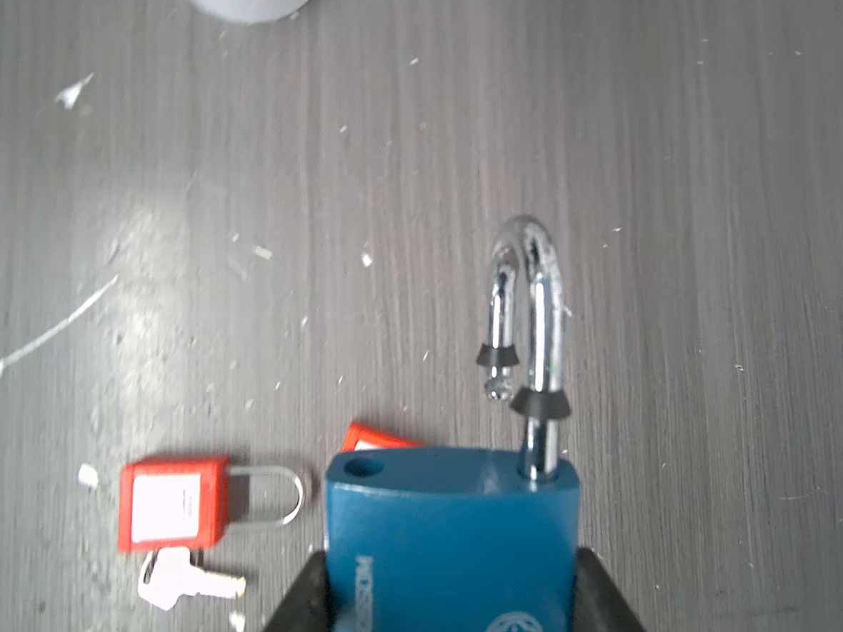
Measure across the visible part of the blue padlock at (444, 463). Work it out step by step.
Actual size ≈ 4.0 cm
Edge pixels: (330, 465), (564, 461)
Size in the image = √((564 - 330)² + (465 - 461)²) = 234 px
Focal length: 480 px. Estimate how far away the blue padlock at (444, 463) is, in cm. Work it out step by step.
Depth = focal length × actual size / size in the image = 480 × 4.0 / 234 = 8.2 cm
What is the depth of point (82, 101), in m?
0.263
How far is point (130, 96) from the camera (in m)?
0.266
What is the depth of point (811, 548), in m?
0.304
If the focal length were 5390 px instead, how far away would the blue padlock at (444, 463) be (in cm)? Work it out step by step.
Depth = focal length × actual size / size in the image = 5390 × 4.0 / 234 = 92.1 cm
